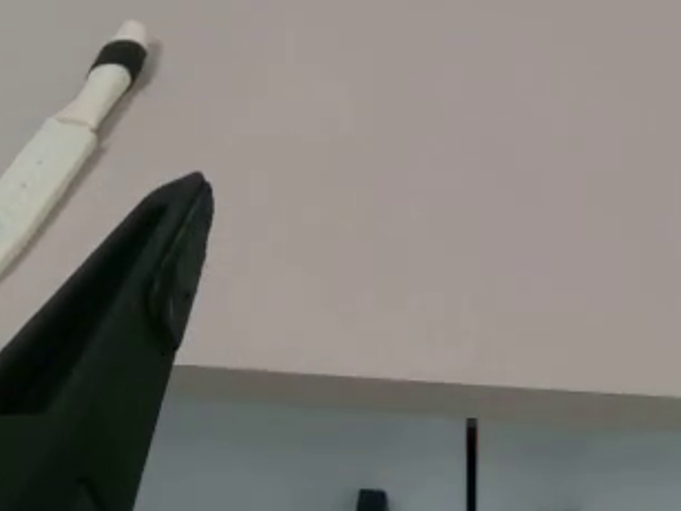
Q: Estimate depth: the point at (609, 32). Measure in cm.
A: ~36.5 cm
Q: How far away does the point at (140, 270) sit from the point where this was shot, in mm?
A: ~99 mm
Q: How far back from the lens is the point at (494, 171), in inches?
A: ~11.8 in
